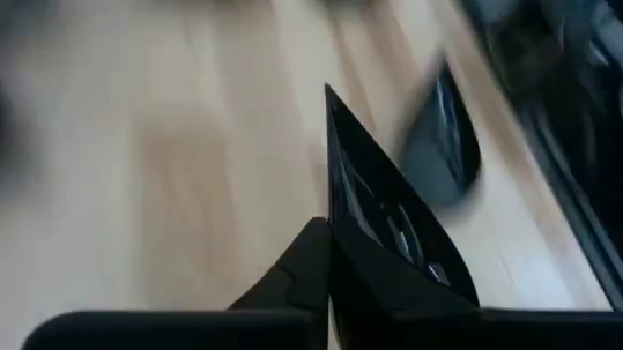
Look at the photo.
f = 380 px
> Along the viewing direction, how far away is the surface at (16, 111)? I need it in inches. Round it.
It's about 7 in away.
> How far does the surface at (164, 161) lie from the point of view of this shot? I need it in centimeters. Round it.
It's about 19 cm away.
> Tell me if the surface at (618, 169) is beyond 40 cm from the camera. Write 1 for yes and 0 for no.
0
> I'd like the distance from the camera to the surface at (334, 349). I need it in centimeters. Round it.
The depth is 17 cm.
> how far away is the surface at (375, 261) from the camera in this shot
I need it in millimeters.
It's roughly 77 mm from the lens.
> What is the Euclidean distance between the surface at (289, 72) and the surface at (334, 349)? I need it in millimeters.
My estimate is 153 mm.
